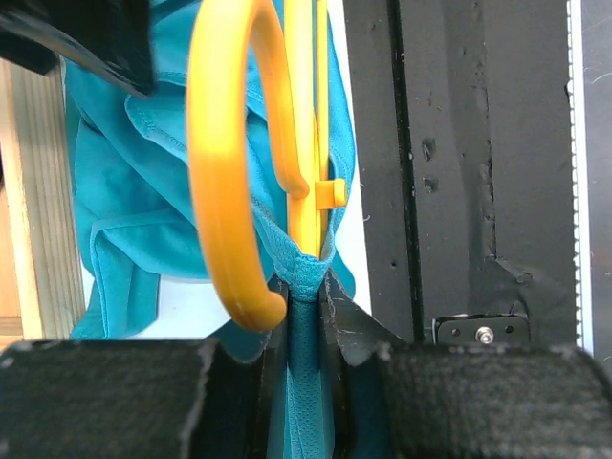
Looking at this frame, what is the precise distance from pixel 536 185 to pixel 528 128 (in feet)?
0.142

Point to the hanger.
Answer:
(214,191)

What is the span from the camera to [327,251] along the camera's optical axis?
12.9 centimetres

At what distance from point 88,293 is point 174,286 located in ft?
0.294

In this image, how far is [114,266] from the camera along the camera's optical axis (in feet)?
0.953

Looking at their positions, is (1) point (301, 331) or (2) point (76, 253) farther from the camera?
(2) point (76, 253)

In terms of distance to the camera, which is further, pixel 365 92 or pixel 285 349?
pixel 365 92

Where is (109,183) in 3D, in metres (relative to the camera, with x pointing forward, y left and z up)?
(0.289, 0.155, 0.038)

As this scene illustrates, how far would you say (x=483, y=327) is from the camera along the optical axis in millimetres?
300

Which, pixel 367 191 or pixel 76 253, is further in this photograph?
pixel 76 253

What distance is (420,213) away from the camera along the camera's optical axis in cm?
30.0

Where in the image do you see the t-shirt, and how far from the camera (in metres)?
(124, 191), 0.294 metres

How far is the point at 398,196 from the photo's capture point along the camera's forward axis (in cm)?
30.8

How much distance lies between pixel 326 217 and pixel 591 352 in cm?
28.5

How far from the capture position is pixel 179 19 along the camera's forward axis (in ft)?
0.859

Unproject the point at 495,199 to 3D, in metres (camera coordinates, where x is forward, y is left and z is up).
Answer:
(0.288, -0.145, 0.026)

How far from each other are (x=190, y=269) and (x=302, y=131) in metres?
0.218

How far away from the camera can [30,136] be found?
11.68 inches

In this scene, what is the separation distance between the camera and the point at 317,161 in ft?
0.420
